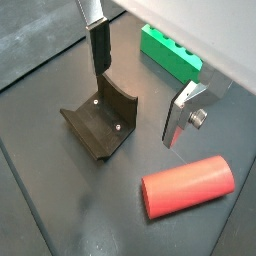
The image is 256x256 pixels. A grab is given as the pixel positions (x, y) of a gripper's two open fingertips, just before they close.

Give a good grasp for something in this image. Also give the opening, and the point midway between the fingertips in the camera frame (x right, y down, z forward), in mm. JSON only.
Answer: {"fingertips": [[176, 163], [194, 215]], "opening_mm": 73, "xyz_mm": [108, 82, 280]}

